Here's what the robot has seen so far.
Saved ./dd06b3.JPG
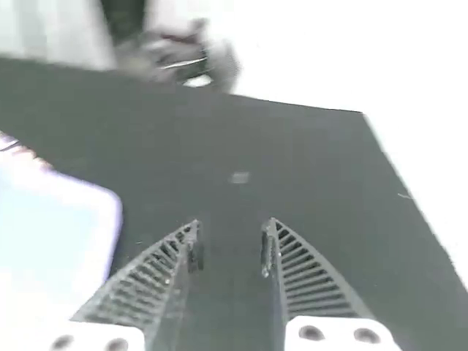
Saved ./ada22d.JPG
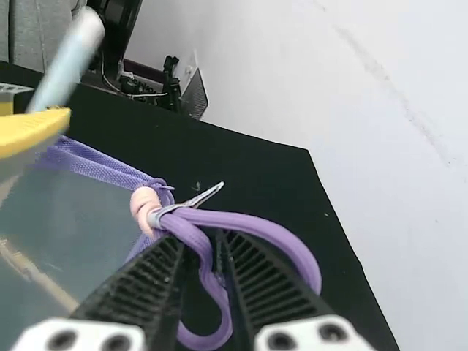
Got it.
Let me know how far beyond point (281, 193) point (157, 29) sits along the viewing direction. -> 111.3 centimeters
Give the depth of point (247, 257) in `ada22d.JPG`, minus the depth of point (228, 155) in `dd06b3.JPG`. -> -33.7 centimeters
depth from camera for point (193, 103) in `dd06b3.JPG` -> 48.4 centimeters
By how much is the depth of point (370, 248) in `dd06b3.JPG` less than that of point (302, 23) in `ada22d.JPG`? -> 46.7 centimeters
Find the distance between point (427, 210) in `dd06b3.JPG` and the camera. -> 51.5 centimeters
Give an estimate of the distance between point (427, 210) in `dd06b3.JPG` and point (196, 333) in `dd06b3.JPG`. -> 40.7 centimeters
